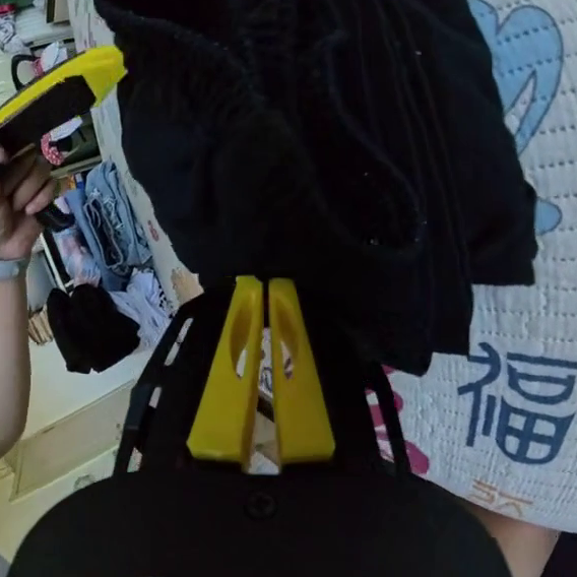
The surface at (498, 172) — depth? -> 9.3 centimetres
The surface at (45, 391) — depth? -> 202.6 centimetres
The surface at (89, 228) — depth? -> 52.4 centimetres
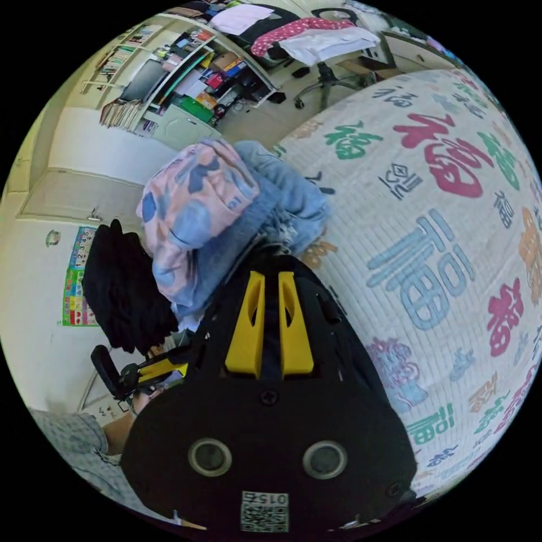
The surface at (299, 201) — depth? -> 20.1 centimetres
The surface at (245, 205) — depth? -> 13.7 centimetres
The surface at (329, 135) — depth? -> 23.8 centimetres
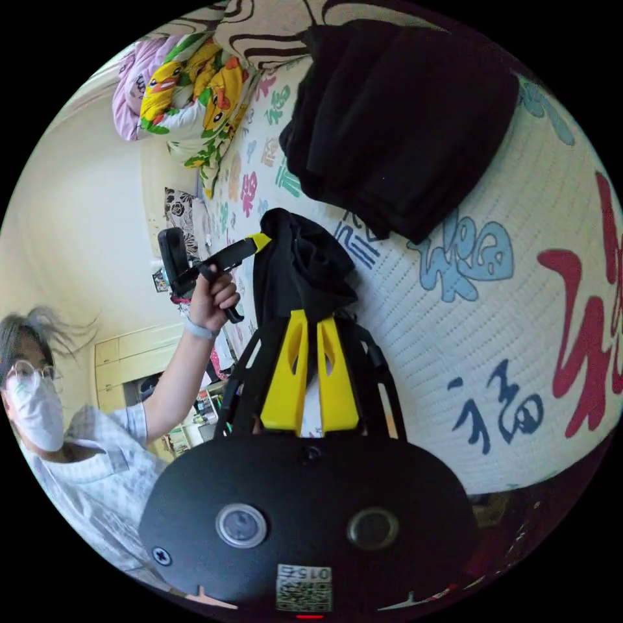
The surface at (317, 200) — depth? -> 17.1 centimetres
The surface at (163, 352) — depth? -> 223.7 centimetres
The surface at (458, 209) — depth? -> 9.9 centimetres
